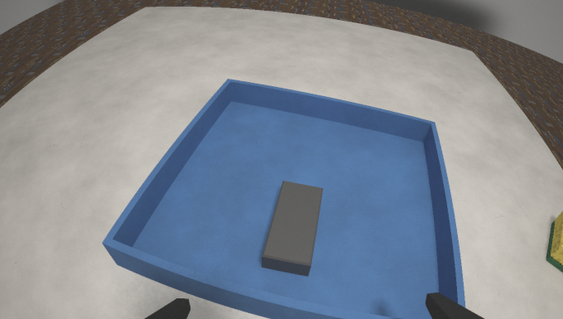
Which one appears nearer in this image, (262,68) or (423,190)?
(423,190)

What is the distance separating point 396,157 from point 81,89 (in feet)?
1.289

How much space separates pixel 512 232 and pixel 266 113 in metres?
0.267

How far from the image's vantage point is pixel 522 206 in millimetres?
240

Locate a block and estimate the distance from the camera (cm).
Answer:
[293, 229], 19.3 cm

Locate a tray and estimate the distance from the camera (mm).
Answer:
(361,221), 220 mm

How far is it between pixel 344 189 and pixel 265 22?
0.431m

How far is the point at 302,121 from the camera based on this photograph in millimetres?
309

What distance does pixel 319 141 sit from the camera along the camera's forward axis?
0.943 feet

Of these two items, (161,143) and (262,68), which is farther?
(262,68)

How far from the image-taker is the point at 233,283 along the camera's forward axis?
0.506 ft

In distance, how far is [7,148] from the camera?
0.255 m

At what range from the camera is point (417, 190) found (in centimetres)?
24.6

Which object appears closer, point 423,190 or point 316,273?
point 316,273

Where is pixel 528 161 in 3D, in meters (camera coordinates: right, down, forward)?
(0.304, 0.001, 0.297)

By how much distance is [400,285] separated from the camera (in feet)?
0.594

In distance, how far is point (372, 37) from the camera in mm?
544

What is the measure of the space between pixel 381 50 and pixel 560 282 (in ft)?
1.455

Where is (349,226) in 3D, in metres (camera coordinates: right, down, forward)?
(0.049, 0.049, 0.216)
